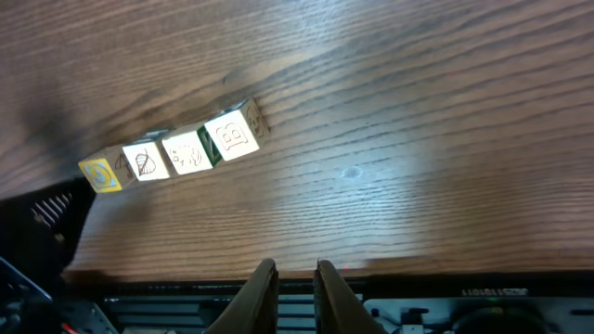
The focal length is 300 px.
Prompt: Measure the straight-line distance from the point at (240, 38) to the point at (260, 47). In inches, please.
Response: About 0.6 in

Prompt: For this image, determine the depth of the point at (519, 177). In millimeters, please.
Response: About 209 mm

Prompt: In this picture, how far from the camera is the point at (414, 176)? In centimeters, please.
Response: About 22.5 cm

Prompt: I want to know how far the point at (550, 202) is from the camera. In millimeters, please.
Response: About 213 mm

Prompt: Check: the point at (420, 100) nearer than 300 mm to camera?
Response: Yep

